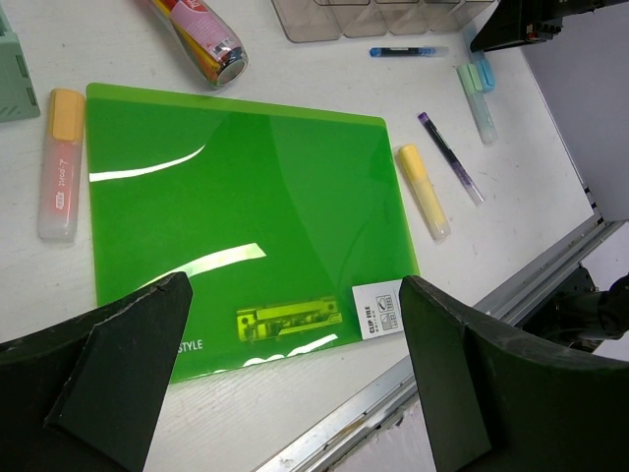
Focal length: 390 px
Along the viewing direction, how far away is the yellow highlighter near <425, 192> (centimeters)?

approximately 45.1 centimeters

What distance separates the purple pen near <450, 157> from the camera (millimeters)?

approximately 497 millimeters

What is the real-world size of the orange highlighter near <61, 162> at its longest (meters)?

approximately 0.117 meters

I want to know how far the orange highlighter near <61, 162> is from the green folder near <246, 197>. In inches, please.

approximately 5.8 inches

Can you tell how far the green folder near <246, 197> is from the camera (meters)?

approximately 0.358 meters

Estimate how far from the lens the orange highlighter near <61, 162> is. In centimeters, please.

approximately 28.3 centimeters

